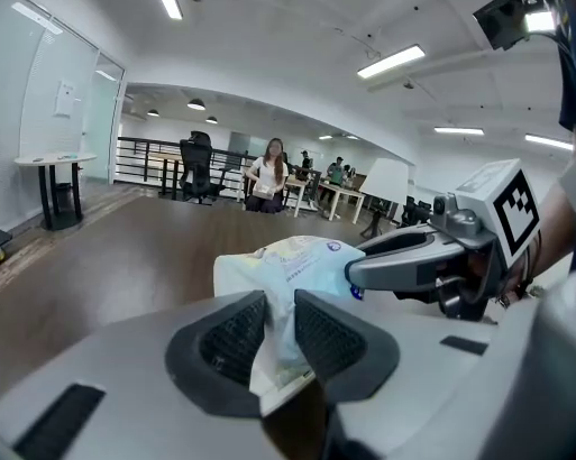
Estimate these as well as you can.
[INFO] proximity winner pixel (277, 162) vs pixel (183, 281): Pixel (183, 281)
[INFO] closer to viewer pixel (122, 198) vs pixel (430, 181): Pixel (122, 198)
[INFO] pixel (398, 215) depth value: 5.6 meters
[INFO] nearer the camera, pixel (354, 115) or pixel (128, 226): Pixel (128, 226)
